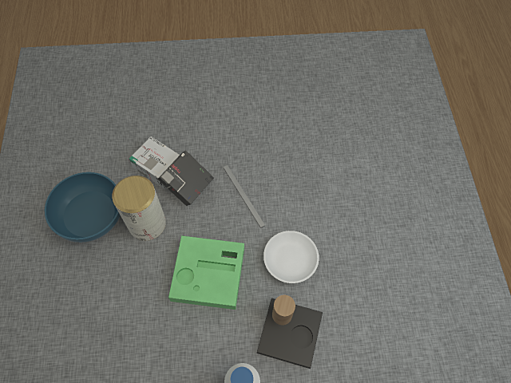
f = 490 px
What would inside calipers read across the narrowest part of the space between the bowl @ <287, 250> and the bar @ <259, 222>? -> 1.3in
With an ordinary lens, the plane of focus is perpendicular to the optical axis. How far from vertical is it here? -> 62°
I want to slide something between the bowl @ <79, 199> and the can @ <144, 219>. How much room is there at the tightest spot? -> 0.3in
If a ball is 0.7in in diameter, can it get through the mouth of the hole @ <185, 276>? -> yes
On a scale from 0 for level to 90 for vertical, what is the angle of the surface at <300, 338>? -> 0°
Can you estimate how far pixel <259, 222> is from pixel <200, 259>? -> 5.0in
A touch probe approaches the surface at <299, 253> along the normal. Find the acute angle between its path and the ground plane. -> 90°
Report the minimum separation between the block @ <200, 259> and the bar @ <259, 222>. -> 1.8in
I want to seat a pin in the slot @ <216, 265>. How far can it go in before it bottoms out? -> 0.3in
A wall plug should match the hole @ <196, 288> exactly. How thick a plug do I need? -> 0.4in
